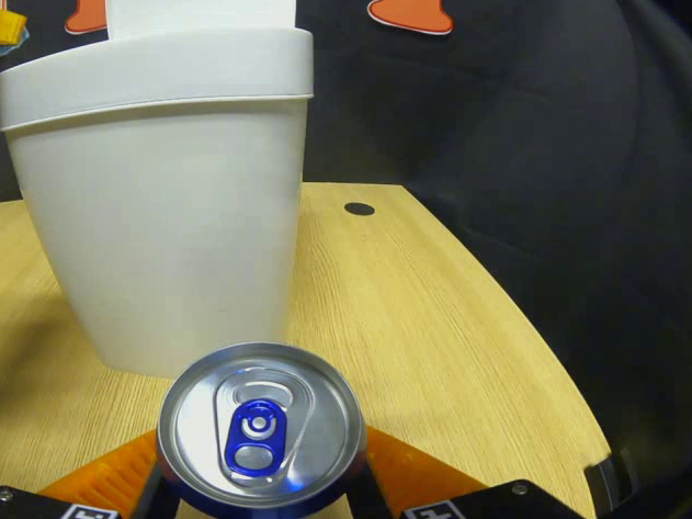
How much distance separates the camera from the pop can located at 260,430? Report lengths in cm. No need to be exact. 9 centimeters
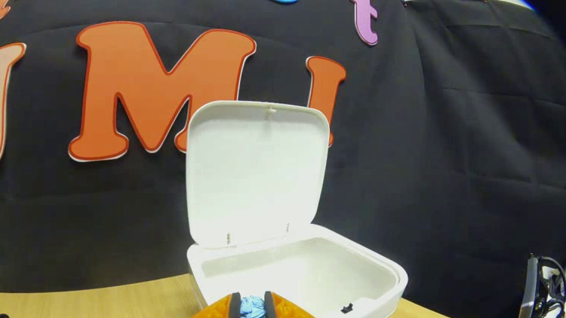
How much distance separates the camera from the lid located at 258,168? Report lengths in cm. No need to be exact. 30 centimeters
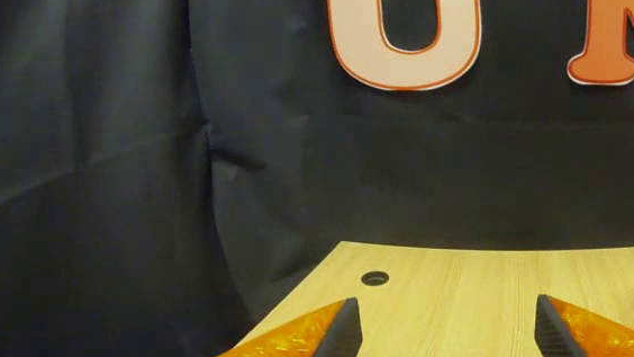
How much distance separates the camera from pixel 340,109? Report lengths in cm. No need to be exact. 67 centimeters
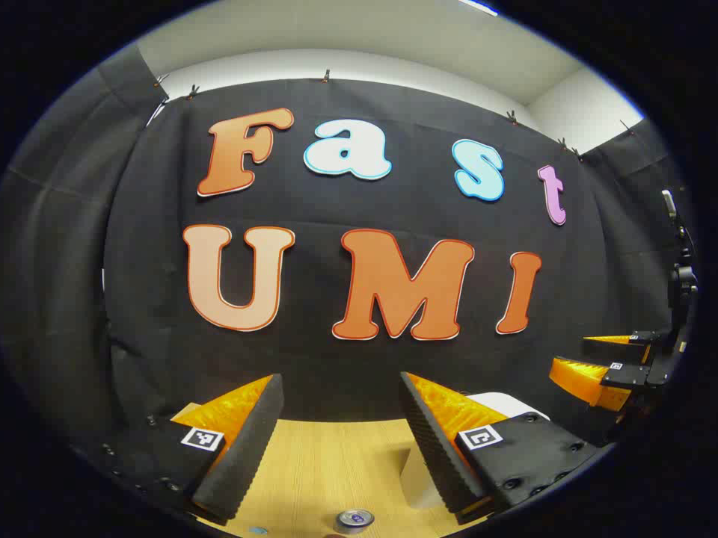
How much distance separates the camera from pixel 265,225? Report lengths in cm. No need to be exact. 51 centimeters
